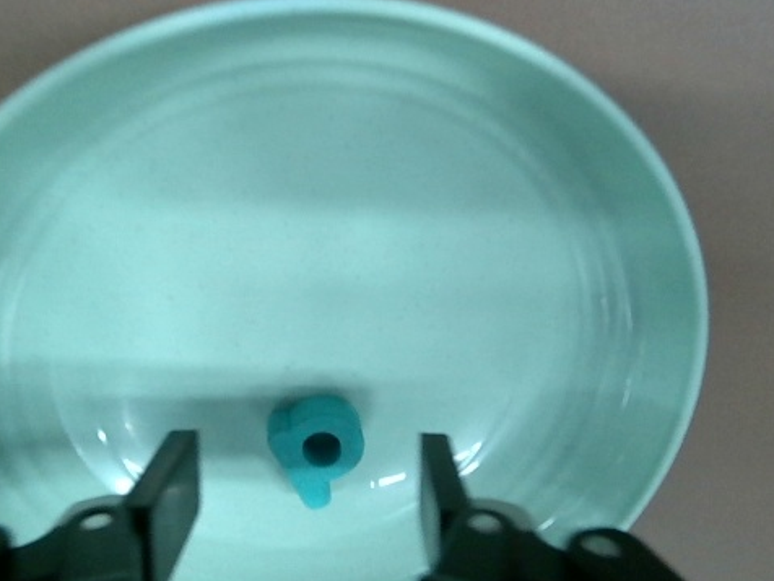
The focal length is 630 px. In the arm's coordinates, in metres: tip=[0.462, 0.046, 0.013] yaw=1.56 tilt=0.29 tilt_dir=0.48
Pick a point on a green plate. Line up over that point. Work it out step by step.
Green plate: at (592, 168)
Going straight down, the gripper lands at: (310, 451)
Error right in the picture ≈ 0.068 m
Error up in the picture ≈ 0.077 m
Picture right, in the arm's axes = (cos(yaw), sin(yaw)) = (cos(1.56), sin(1.56)) = (0.011, 1.000)
Picture up, in the arm's axes = (-sin(yaw), cos(yaw)) = (-1.000, 0.011)
Move = error right * picture right + error up * picture up = 0.068 * (0.011, 1.000) + 0.077 * (-1.000, 0.011) = (-0.076, 0.069) m
Target = tip + move = (0.462, 0.046) + (-0.076, 0.069) = (0.386, 0.115) m
Length of the move = sqrt((-0.076)^2 + 0.069^2) = 0.103 m
Lined up to begin with (within 0.02 m)? 0.103 >= 0.02, so no
